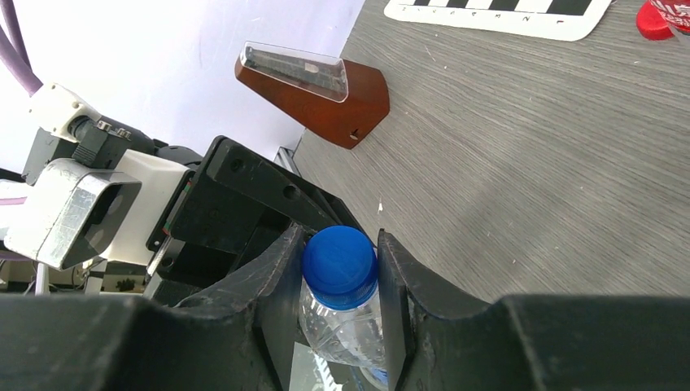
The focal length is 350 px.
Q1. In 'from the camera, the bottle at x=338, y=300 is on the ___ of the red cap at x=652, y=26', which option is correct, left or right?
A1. Left

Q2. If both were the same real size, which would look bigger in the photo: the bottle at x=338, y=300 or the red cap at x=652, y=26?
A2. The bottle

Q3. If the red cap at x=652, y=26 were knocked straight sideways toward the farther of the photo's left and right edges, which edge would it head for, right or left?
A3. Left

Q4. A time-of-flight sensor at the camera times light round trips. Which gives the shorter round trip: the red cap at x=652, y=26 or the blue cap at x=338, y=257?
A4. The blue cap

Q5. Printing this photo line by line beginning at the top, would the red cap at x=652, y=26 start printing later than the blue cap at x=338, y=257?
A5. No

